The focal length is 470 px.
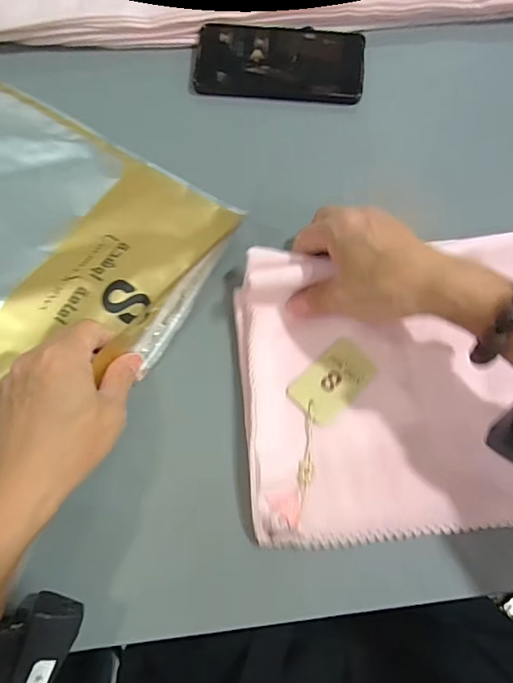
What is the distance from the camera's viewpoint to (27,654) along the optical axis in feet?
0.863

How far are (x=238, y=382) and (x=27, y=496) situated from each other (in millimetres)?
160

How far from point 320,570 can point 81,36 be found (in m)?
0.539

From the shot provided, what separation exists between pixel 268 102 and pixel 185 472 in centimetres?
35.5

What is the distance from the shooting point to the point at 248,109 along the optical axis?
1.495 ft

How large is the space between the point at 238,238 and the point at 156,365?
0.443 feet

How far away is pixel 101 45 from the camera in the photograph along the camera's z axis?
0.475 meters

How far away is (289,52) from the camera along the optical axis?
0.458 metres

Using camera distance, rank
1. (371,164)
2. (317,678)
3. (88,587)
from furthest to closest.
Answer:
(371,164), (317,678), (88,587)

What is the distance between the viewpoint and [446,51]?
0.454 meters

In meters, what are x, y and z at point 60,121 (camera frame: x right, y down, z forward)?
(-0.187, -0.210, 0.443)

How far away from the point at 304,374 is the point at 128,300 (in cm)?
15.8

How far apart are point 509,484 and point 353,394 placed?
0.120 meters

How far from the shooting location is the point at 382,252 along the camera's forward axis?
29.5 cm

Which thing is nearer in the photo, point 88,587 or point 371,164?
point 88,587

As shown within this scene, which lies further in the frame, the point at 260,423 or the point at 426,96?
the point at 426,96

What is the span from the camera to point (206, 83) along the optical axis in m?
0.459

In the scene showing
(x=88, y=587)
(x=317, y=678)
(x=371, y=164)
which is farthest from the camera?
(x=371, y=164)

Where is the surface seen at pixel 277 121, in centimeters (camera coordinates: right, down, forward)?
(2.0, -21.4, 45.3)

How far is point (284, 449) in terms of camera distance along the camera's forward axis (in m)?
0.336

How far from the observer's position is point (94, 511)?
0.340m

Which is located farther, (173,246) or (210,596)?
(173,246)

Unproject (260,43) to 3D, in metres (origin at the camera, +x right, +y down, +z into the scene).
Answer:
(0.004, -0.297, 0.462)
